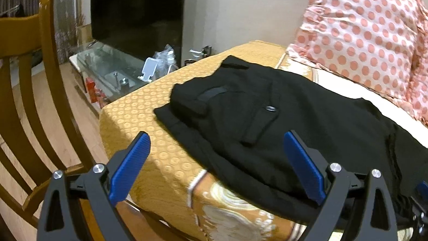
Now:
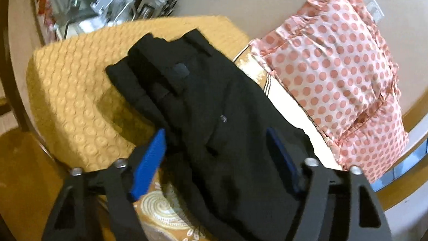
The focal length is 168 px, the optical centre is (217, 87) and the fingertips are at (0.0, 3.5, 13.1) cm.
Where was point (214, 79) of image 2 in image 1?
[254, 82]
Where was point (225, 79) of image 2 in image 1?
[265, 80]
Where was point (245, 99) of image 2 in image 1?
[290, 90]
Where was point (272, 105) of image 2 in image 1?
[321, 87]
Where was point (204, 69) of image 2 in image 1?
[243, 79]
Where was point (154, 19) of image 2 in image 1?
[193, 63]
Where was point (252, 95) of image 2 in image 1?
[297, 85]
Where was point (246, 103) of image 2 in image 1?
[290, 92]
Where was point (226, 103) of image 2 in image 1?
[271, 97]
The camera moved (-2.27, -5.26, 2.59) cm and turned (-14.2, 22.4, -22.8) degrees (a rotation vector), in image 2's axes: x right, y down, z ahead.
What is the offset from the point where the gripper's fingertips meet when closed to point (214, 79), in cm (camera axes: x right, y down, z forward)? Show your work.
Same point in image 1: (254, 82)
Lens distortion: small
Corrected for the turn = (254, 82) rotated by (14.2, -22.4, 22.8) degrees = (197, 42)
Parallax in y = 42 - 79 = -37 px
Pixels from centre = 42 - 87 = -45 px
Depth = (focal length · move down - pixels from centre · move ahead) / parallax = (168 · (-5.26) - (-45) · 2.59) / (-37) = (-883.68 - (-116.55)) / (-37) = -767.13 / (-37) = 20.7 cm
Right of the camera = (x - centre x) · depth / focal length = (214 - 217) · 20.7 / 168 = -0.4 cm
Down from the camera = (y - centre y) · depth / focal length = (79 - 87) · 20.7 / 168 = -1.0 cm
Offset = (right, down, depth) - fingertips = (-0.4, -1.0, 20.7) - (0.0, 3.5, 13.1) = (-0.4, -4.5, 7.6) cm
If I closed now, would that point be between the fingertips? no
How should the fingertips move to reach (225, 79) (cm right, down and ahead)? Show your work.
Same point in image 1: (265, 80)
Lens distortion: small
Corrected for the turn = (265, 80) rotated by (14.2, -22.4, 22.8) degrees = (207, 45)
Parallax in y = 45 - 79 = -34 px
Pixels from centre = 45 - 87 = -42 px
Depth = (focal length · move down - pixels from centre · move ahead) / parallax = (168 · (-5.26) - (-42) · 2.59) / (-34) = (-883.68 - (-108.78)) / (-34) = -774.9 / (-34) = 22.8 cm
Right of the camera = (x - centre x) · depth / focal length = (225 - 217) · 22.8 / 168 = 1.1 cm
Down from the camera = (y - centre y) · depth / focal length = (79 - 87) · 22.8 / 168 = -1.1 cm
Offset = (right, down, depth) - fingertips = (1.1, -1.1, 22.8) - (0.0, 3.5, 13.1) = (1.1, -4.6, 9.7) cm
If I closed now, would that point be between the fingertips? no
